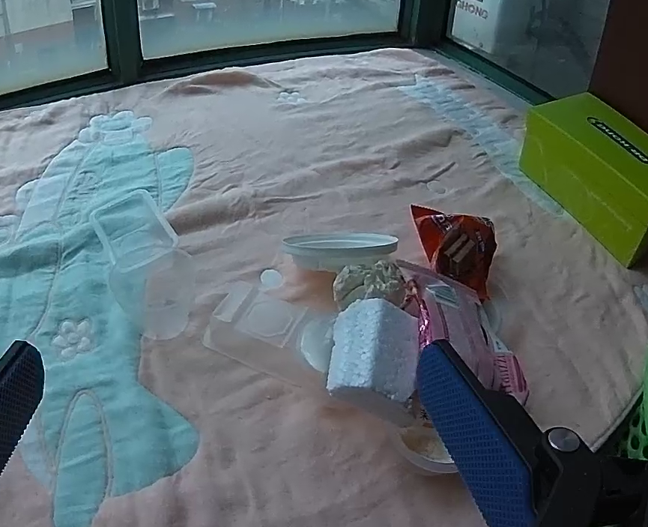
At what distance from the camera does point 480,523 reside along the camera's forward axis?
25.1 centimetres

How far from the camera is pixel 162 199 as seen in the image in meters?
0.450

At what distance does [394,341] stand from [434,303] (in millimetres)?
46

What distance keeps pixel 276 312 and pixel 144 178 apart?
24.9 centimetres

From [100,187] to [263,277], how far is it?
22.1 cm

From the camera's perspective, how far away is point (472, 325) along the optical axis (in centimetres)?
29.2

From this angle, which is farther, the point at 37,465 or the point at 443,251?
the point at 443,251

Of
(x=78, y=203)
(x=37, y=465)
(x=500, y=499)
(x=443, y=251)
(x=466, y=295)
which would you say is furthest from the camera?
(x=78, y=203)

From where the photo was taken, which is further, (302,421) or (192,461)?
(302,421)

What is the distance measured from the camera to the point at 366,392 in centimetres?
24.1

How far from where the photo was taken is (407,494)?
0.265m

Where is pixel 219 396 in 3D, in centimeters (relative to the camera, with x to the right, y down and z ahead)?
(-6.8, 9.2, 30.2)

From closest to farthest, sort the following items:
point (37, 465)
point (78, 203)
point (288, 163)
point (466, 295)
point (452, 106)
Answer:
point (37, 465) → point (466, 295) → point (78, 203) → point (288, 163) → point (452, 106)

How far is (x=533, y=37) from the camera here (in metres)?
1.039

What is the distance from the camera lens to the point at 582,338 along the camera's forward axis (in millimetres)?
367

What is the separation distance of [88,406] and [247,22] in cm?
70.3

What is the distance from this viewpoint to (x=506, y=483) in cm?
7.7

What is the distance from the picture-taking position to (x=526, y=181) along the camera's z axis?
546 millimetres

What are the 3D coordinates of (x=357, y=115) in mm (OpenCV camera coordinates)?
(52, -205, 624)

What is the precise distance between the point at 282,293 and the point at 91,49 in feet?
1.791

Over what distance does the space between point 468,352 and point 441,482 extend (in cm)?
8.8

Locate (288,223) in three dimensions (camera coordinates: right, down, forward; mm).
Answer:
(-35, -39, 443)

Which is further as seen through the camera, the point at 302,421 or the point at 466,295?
the point at 466,295
